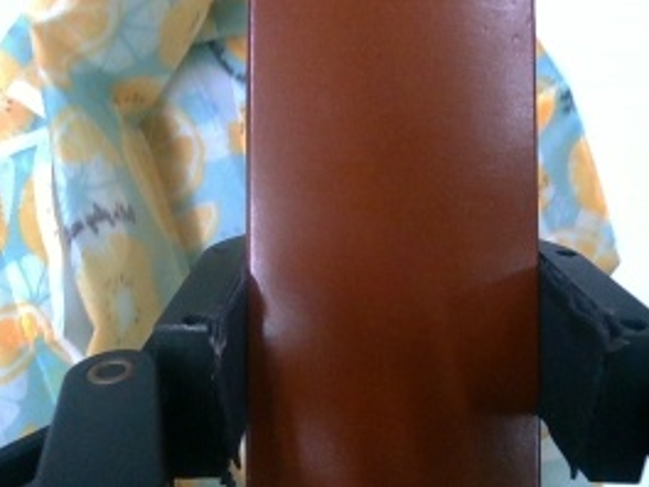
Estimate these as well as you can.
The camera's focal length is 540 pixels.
> How far into the scene is the spot at column 234, row 301, counting from the camera in mm? Return JSON.
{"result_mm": 81}
> What's the depth to the box located at column 392, row 242 in mm? Return JSON.
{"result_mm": 88}
> Could you work out the distance between the spot at column 483, row 121 and the spot at column 431, row 340 in mm? Return JSON.
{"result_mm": 38}
